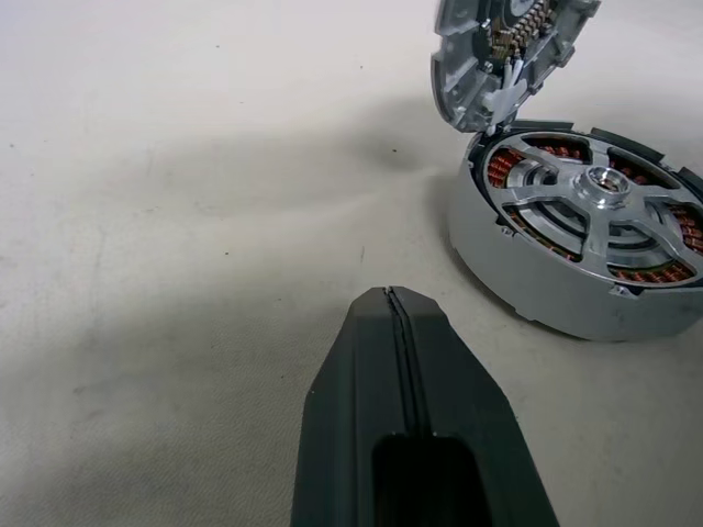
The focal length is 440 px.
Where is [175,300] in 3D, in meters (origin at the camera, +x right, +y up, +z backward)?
(-0.048, -0.010, -0.119)

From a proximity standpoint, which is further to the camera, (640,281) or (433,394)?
(640,281)

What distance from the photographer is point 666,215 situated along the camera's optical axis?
0.135 m

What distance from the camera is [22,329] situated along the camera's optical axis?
10.8cm

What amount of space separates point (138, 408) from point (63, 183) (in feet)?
0.296

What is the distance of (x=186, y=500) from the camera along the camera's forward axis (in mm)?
86

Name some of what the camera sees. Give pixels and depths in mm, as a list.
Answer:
- bench [165, 198]: 146 mm
- spoked rotor [587, 198]: 131 mm
- lid [499, 49]: 125 mm
- motor housing [571, 247]: 120 mm

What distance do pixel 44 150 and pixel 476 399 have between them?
170 mm

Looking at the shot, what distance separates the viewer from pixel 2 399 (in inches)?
3.80

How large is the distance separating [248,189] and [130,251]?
0.146 ft

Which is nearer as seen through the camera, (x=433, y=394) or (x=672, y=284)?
(x=433, y=394)

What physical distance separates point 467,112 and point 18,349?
5.46 inches

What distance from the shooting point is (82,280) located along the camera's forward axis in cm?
12.0

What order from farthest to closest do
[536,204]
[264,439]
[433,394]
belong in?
[536,204], [264,439], [433,394]

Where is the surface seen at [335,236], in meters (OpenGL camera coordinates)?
(-0.005, 0.009, -0.141)

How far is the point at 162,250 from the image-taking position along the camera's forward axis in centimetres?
13.0

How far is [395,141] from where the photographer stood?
0.181 m

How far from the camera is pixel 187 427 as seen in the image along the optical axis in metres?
0.096
